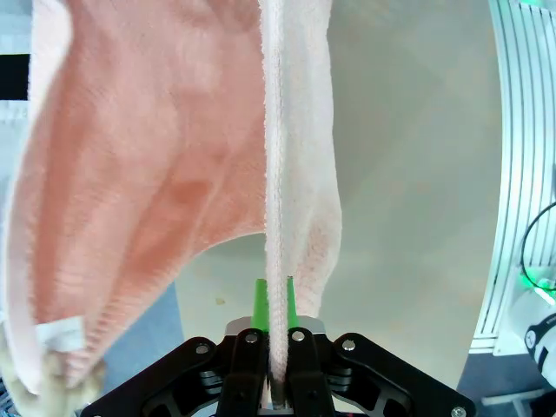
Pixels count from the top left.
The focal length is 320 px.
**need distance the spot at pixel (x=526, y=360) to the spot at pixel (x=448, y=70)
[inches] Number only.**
74.7

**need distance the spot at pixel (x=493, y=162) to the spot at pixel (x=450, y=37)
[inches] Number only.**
8.2

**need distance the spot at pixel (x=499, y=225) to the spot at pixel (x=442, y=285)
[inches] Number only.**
9.0

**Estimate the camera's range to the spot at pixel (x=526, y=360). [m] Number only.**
1.320

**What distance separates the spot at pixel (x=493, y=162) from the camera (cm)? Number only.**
41.2

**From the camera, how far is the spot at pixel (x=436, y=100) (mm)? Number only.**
418

